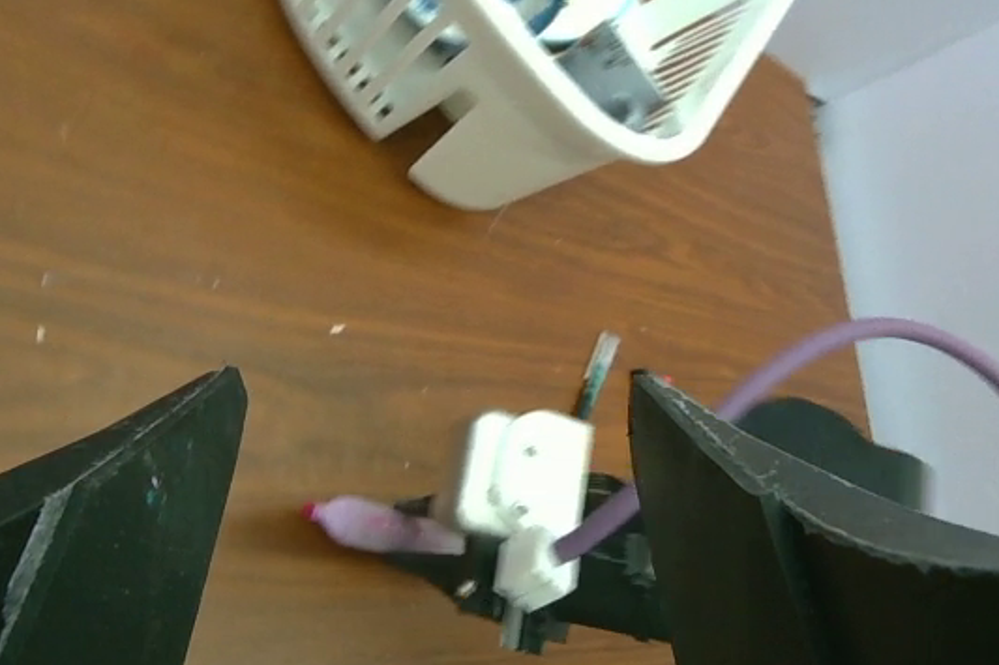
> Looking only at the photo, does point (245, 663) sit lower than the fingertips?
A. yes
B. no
A
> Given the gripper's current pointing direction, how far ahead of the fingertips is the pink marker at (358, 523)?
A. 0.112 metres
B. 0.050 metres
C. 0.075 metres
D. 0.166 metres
C
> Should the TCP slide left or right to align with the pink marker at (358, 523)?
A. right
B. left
B
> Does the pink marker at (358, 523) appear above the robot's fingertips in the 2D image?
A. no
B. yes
A
